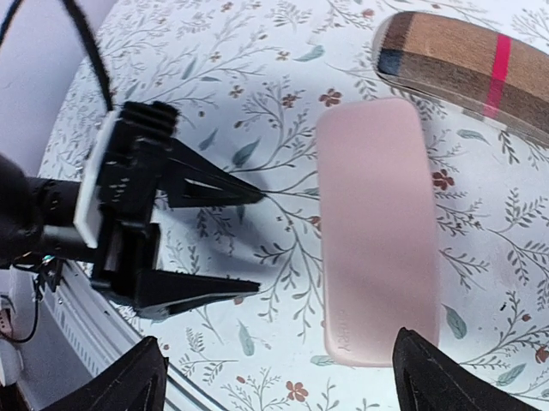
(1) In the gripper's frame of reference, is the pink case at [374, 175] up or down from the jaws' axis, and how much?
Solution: Up by 3.2 centimetres
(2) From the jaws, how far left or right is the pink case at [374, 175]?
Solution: Right by 5.6 centimetres
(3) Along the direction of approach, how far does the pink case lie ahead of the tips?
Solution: Around 9.2 centimetres
